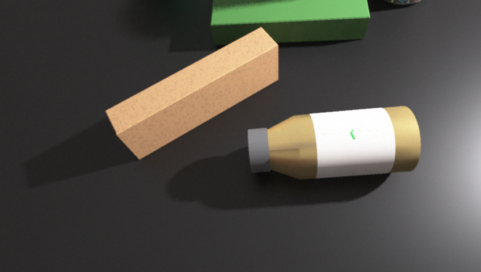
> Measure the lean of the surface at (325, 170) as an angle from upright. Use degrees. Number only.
15
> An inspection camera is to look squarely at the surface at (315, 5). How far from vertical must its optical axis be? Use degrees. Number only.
0
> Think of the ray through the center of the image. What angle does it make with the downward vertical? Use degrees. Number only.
28
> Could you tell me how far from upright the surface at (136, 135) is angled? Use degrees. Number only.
0
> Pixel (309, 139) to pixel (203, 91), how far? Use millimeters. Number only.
84
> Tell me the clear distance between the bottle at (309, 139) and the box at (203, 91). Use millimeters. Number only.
39
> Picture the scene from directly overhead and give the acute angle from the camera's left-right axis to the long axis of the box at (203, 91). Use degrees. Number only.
32
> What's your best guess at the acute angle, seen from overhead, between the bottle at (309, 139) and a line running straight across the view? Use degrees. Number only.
2
